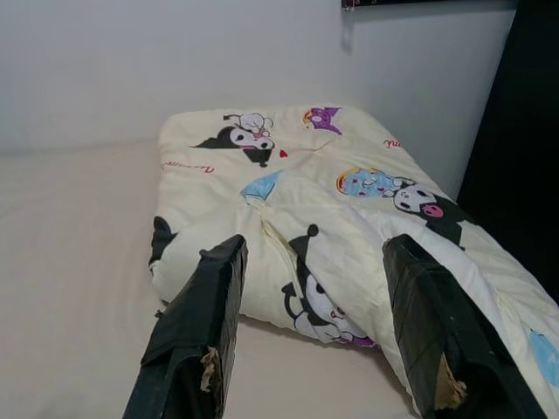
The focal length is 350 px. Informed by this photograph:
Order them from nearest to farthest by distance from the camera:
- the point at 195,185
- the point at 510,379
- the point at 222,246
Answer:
the point at 510,379, the point at 222,246, the point at 195,185

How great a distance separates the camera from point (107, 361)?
0.464 m

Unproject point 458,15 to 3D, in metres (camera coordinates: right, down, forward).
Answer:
(0.494, -0.525, 0.968)

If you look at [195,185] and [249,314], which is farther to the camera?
[195,185]

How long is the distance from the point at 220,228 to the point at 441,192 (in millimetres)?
493

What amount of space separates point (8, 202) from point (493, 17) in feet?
4.356

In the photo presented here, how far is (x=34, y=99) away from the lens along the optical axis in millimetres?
906

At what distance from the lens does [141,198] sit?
0.778m

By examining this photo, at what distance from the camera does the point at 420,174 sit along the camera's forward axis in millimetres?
802

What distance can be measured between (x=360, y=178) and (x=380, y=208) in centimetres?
11.0

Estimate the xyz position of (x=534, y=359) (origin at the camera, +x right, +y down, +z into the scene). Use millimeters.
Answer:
(253, 152, 348)

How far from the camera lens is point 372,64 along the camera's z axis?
100.5cm

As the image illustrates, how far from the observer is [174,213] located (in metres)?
0.649

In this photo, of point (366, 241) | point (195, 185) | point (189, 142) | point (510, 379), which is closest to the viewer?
point (510, 379)

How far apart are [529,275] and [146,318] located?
584 mm

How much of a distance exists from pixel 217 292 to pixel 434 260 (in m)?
0.053

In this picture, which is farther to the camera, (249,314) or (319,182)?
(319,182)

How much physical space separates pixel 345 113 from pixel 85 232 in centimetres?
70.5

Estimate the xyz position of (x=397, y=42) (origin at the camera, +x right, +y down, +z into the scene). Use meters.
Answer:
(0.332, -0.456, 0.982)

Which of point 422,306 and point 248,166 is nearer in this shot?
point 422,306

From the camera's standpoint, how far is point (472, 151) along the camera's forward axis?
1212 millimetres

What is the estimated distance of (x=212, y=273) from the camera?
0.263 ft

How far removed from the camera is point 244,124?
0.934 metres
